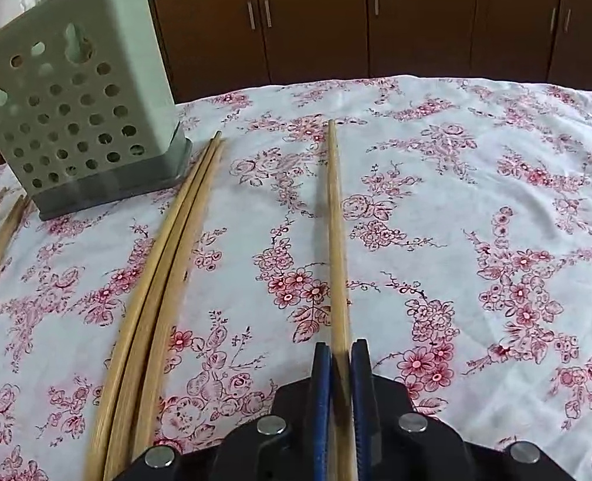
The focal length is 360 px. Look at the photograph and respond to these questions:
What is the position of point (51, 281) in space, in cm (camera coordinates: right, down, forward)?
(-14.5, 2.1, 17.7)

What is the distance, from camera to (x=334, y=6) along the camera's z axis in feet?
3.445

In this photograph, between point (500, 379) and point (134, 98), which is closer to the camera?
point (500, 379)

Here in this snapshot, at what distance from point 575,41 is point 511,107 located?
1.400m

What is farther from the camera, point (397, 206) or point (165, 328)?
point (397, 206)

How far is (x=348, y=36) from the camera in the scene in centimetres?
112.8

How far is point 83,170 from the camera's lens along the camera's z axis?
202mm

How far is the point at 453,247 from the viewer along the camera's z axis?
0.154 meters

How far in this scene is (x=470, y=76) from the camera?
3.930 feet

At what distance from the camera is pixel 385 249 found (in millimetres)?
158

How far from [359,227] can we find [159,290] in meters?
0.097

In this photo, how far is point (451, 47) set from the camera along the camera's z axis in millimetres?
1124

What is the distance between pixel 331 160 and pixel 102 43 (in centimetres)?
14.6

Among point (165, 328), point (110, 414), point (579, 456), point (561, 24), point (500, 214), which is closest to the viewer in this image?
point (579, 456)

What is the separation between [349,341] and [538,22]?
1519mm

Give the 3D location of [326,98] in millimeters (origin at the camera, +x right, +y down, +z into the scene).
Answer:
(22, -114, 274)

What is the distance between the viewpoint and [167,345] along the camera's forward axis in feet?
0.451

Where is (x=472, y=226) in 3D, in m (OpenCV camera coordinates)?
(0.086, -0.008, 0.162)

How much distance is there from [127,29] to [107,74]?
0.027 meters

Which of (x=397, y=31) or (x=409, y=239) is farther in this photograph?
(x=397, y=31)

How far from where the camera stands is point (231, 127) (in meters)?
0.261

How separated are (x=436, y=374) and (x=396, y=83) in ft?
0.835

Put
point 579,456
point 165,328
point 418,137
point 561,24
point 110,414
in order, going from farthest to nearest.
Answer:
point 561,24, point 418,137, point 165,328, point 110,414, point 579,456
